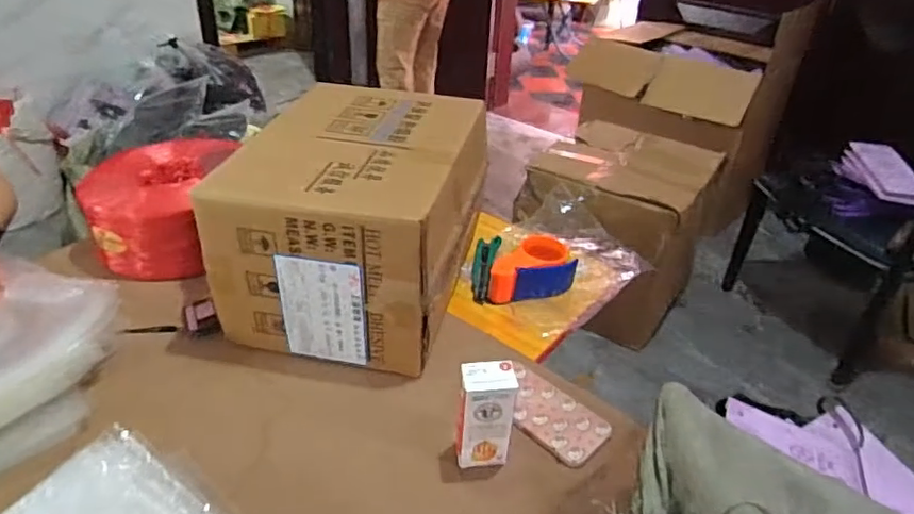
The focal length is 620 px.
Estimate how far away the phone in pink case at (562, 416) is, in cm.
77.6
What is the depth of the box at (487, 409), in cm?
68.6
